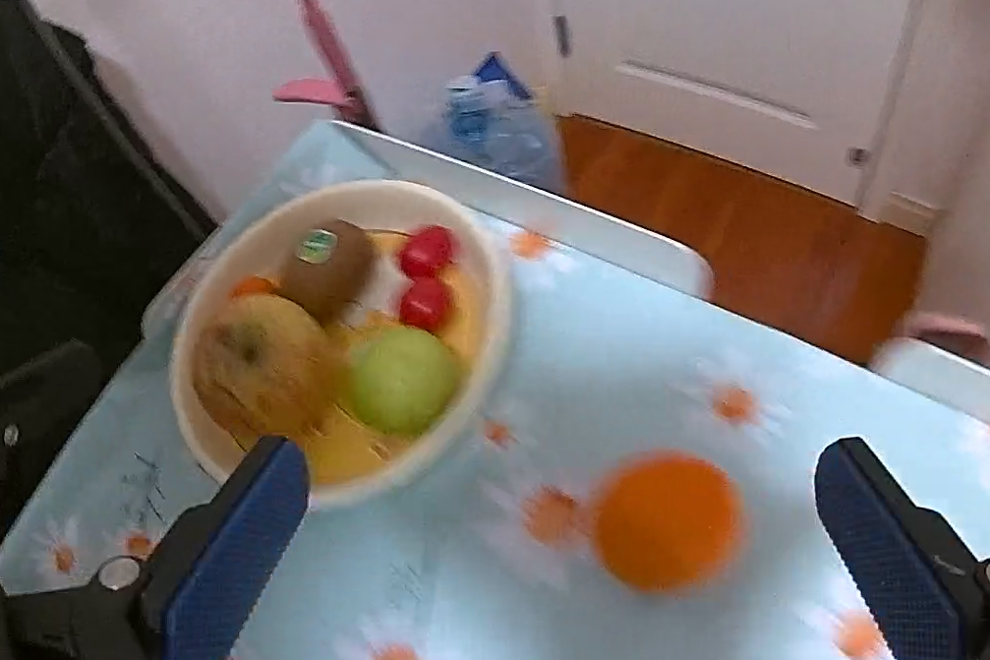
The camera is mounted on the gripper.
Is the green apple too wide for the robot's fingers, which open to 7.8 cm? Write 1 for yes and 0 for no.
0
Along the camera's axes, how far is it from the green sticker at <318, 243> to the larger red fruit at <427, 252> in each of left/right, up/down and forward/back? Report lengths in centimetres.
6.2 cm right; 0.5 cm down; 0.6 cm forward
I need the image direction: is the green sticker up or down from the green apple in this shot?
up
Where the small red fruit at <427, 300> currently is, that's where the green sticker at <318, 243> should go; what's the move in the camera's left/right, up/down and forward/back directions? Report lengths in centimetres.
6.6 cm right; 3.0 cm down; 1.3 cm back
